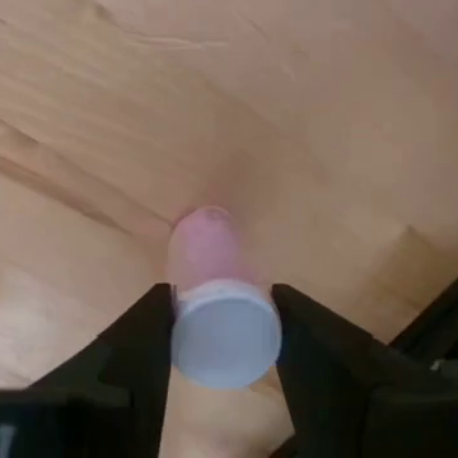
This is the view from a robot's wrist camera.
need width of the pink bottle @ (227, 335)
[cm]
around 2.0 cm
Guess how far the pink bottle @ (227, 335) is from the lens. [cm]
around 9.3 cm
